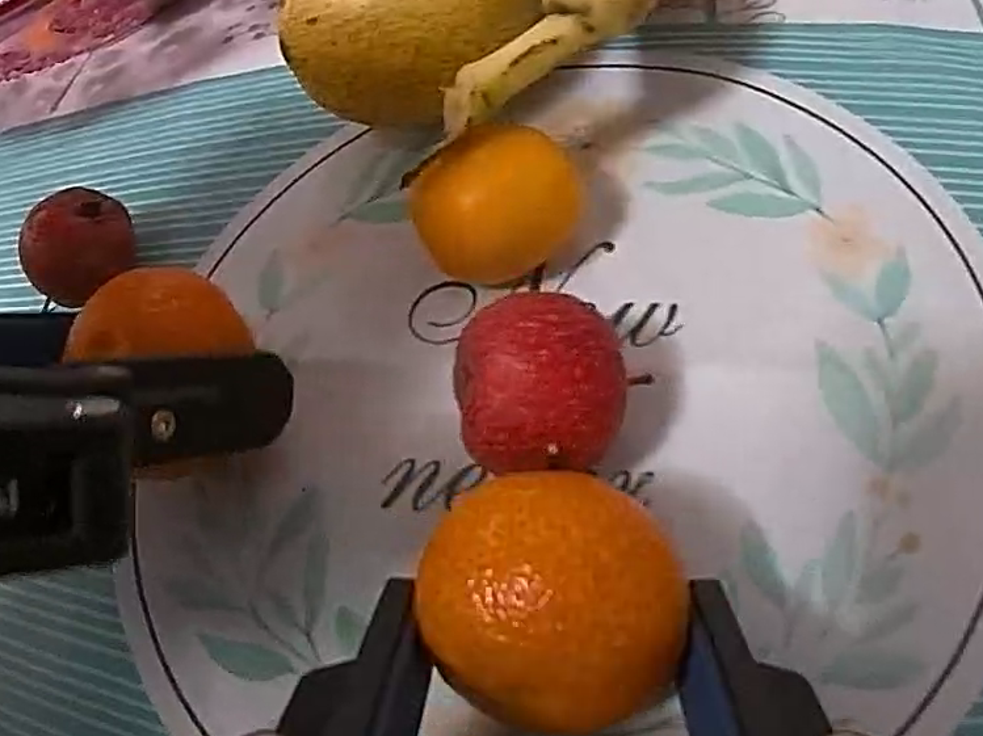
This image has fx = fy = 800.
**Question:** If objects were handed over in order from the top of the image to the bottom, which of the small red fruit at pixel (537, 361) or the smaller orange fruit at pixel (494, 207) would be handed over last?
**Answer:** the small red fruit

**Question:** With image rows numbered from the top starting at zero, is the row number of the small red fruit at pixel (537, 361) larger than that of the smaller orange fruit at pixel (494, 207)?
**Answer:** yes

